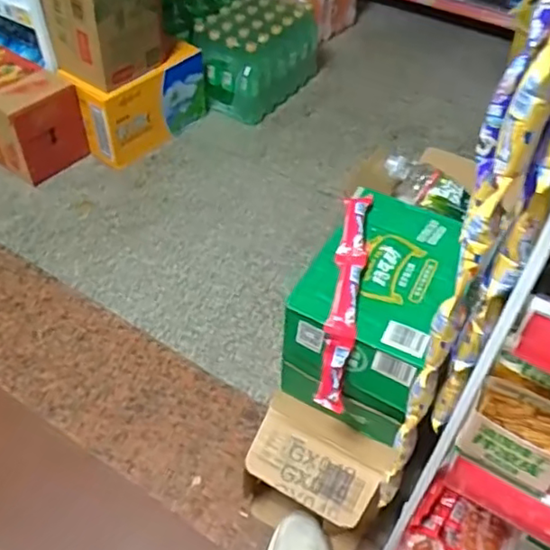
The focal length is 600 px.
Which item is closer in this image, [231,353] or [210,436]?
[210,436]

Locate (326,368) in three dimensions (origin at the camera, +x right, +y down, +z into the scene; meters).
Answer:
(0.066, 0.119, 0.776)

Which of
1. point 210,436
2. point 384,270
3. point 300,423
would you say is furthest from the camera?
point 210,436

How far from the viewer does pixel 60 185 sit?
154.6 centimetres

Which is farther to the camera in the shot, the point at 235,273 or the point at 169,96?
the point at 169,96

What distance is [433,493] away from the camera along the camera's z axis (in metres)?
0.866

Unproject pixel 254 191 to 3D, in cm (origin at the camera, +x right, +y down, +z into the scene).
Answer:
(-5.2, -21.2, 150.9)

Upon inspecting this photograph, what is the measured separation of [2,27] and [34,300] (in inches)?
44.24

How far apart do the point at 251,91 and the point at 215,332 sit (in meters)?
0.725

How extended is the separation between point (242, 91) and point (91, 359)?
2.752 ft

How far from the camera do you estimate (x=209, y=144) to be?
1.641m

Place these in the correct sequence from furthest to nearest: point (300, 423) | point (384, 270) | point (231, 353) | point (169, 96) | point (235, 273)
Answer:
point (169, 96)
point (235, 273)
point (231, 353)
point (300, 423)
point (384, 270)

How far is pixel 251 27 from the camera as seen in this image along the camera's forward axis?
63.93 inches

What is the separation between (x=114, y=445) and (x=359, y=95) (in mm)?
1237

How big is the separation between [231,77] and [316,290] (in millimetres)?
1000

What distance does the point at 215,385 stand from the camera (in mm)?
1152

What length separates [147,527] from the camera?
995 millimetres

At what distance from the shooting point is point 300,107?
1.757m

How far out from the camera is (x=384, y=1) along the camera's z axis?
2114 millimetres

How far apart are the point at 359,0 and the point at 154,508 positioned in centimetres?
184.9

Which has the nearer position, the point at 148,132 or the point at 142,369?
the point at 142,369

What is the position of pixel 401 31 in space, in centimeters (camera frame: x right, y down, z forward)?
(43.4, -83.5, 201.4)

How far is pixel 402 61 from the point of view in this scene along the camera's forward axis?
6.207 ft
